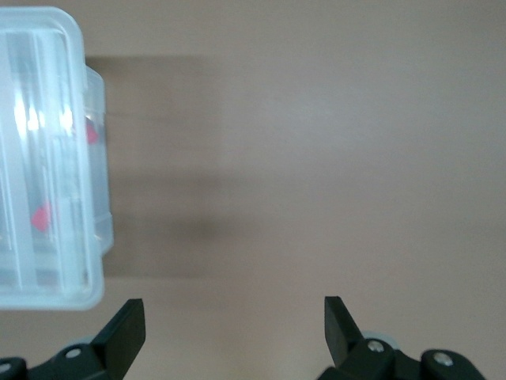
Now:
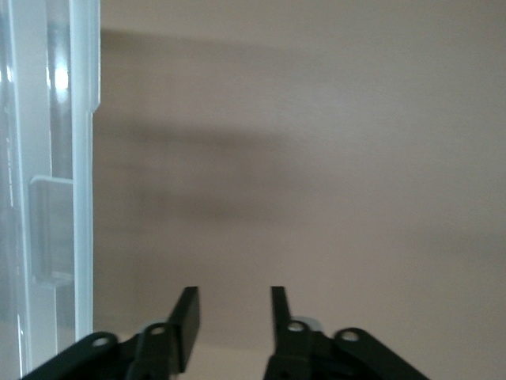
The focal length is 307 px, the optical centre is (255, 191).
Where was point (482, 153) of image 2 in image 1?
[463, 112]
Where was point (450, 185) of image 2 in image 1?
[444, 137]
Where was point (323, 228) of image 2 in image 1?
[359, 178]
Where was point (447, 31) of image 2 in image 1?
[427, 34]
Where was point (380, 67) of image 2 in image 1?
[386, 62]
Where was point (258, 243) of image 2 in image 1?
[314, 195]
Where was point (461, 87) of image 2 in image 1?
[442, 69]
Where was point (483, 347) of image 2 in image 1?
[485, 255]
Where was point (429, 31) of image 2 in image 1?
[415, 35]
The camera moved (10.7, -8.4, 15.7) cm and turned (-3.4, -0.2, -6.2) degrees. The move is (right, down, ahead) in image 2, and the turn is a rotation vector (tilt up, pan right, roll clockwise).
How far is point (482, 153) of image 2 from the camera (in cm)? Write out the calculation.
In image 1: (463, 112)
Lens distortion: small
Without the rotation = (463, 112) rotated by (3.4, 0.2, 6.2) degrees = (476, 116)
Disparity in y = 116 - 153 = -37 px
Pixels from centre = 116 - 191 = -75 px
Depth = (focal length · move down - pixels from centre · move ahead) / disparity = (307 · (-8.4) - (-75) · 15.7) / (-37) = (-2578.8 - (-1177.5)) / (-37) = -1401.3 / (-37) = 37.9 cm
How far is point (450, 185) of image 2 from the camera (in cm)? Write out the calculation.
In image 1: (444, 137)
Lens distortion: small
Without the rotation = (444, 137) rotated by (3.4, 0.2, 6.2) degrees = (453, 139)
Disparity in y = 139 - 185 = -46 px
Pixels from centre = 139 - 191 = -52 px
Depth = (focal length · move down - pixels from centre · move ahead) / disparity = (307 · (-8.4) - (-52) · 15.7) / (-46) = (-2578.8 - (-816.4)) / (-46) = -1762.4 / (-46) = 38.3 cm
